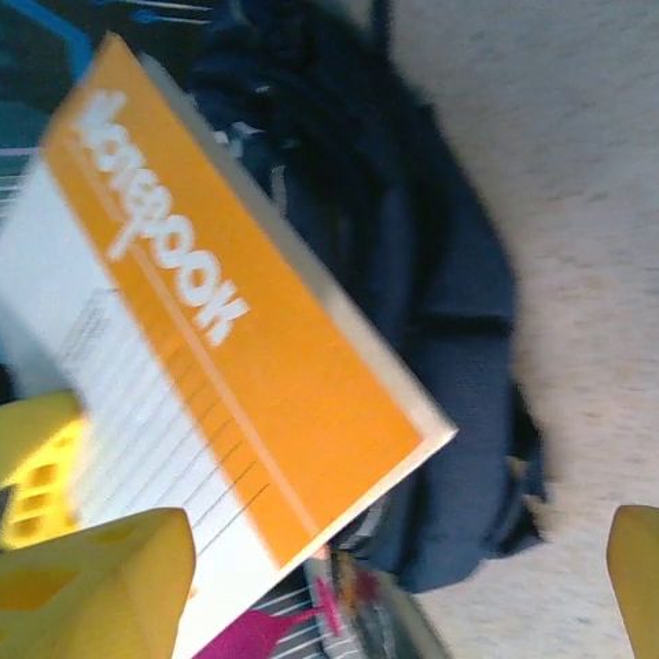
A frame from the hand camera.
Input: Which direction, right or left, do you sweep the notebook at (213, 343) to get it closer to the gripper, as the camera sees it?
Output: right
Input: Which way should the bag at (433, 302) slide to reach the farther side edge of the photo, left or right?
Output: left
